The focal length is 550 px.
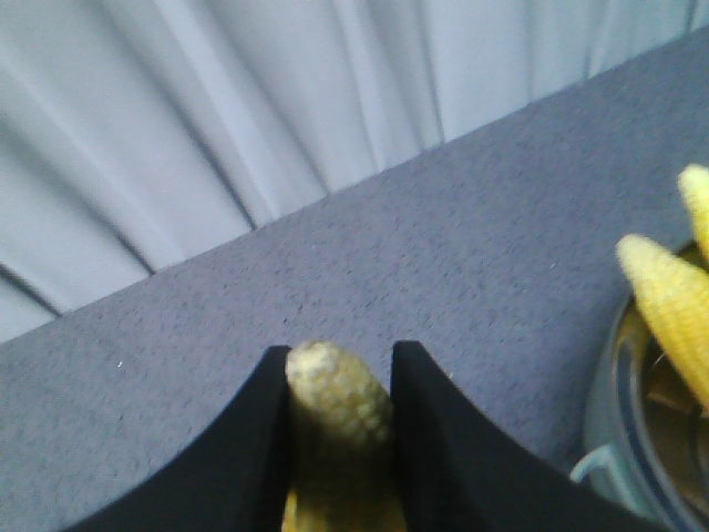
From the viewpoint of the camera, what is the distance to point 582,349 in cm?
44.4

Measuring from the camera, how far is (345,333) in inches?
20.39

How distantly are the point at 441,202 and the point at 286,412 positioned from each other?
1.635ft

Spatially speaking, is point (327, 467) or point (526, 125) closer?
point (327, 467)

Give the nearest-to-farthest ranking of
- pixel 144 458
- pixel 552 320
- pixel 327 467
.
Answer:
pixel 327 467, pixel 552 320, pixel 144 458

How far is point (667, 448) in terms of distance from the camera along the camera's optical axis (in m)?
0.34

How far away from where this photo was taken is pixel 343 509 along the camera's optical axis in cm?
10.1

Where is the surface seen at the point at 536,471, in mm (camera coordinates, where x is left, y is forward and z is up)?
(-25, 71, -29)

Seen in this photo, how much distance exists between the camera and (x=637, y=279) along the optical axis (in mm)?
297

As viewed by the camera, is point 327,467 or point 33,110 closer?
point 327,467

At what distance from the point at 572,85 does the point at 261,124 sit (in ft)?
1.18

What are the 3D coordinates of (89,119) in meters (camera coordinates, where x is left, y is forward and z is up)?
(0.217, 0.473, 0.106)

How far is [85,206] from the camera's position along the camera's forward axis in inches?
21.71

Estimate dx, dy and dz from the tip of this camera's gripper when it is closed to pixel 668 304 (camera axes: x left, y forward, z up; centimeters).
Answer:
(-16.7, 16.5, -0.1)

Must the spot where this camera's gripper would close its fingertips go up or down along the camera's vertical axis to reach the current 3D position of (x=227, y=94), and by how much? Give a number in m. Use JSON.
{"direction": "up", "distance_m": 0.164}

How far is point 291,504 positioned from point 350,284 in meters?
0.45

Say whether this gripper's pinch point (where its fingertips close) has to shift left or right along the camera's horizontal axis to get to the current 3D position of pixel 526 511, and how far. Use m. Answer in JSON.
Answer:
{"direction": "right", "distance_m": 0.020}

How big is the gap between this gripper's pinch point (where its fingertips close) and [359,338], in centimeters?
39.4

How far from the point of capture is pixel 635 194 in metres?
0.51

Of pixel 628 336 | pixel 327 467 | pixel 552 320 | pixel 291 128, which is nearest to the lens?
pixel 327 467

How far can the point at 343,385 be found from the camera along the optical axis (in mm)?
101

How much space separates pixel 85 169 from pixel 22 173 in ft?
0.17

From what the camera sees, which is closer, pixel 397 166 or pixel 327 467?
pixel 327 467

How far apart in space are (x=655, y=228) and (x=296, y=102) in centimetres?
34.9

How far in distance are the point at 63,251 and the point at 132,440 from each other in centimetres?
20.8

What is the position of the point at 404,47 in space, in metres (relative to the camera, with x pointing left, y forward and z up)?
(-0.061, 0.538, 0.191)

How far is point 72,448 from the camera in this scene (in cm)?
52.9
